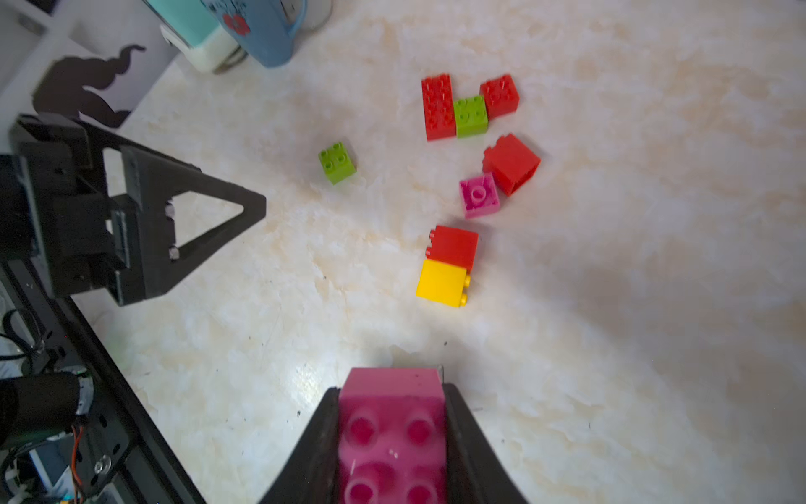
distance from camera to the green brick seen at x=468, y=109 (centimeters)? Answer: 29.6 centimeters
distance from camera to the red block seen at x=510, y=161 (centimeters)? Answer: 26.1 centimeters
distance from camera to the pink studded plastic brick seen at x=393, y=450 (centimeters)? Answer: 7.6 centimeters
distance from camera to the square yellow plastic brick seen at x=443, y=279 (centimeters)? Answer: 24.9 centimeters
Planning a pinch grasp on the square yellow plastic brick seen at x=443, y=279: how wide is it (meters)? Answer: 0.038 meters
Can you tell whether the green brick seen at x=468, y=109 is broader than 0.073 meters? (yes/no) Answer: No
